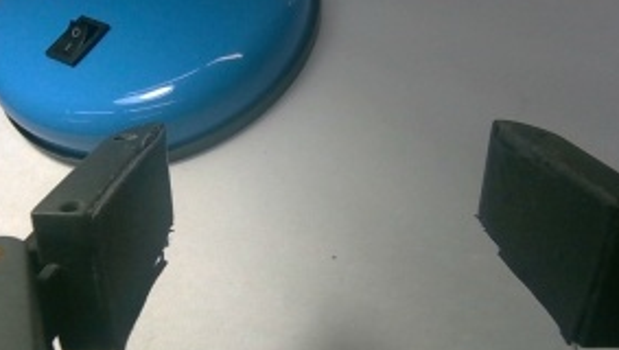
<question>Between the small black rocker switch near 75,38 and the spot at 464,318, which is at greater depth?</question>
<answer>the small black rocker switch near 75,38</answer>
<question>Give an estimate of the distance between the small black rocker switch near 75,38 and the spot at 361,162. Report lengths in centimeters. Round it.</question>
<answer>11 cm</answer>
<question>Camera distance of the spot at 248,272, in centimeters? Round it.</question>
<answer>15 cm</answer>
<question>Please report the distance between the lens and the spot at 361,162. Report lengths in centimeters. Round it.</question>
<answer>16 cm</answer>
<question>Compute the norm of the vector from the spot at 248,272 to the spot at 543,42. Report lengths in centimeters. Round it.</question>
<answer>13 cm</answer>
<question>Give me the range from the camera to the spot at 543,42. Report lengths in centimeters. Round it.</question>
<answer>17 cm</answer>
